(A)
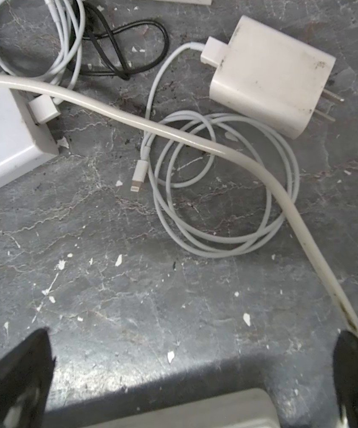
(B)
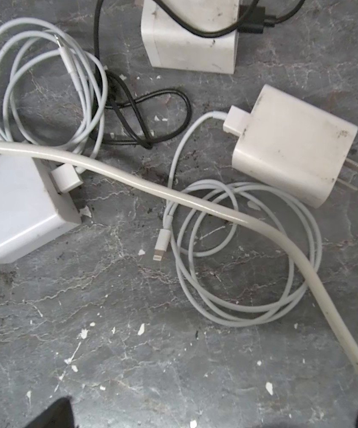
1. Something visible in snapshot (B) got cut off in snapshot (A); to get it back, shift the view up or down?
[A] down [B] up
B
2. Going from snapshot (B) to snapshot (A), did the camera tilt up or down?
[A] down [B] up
A
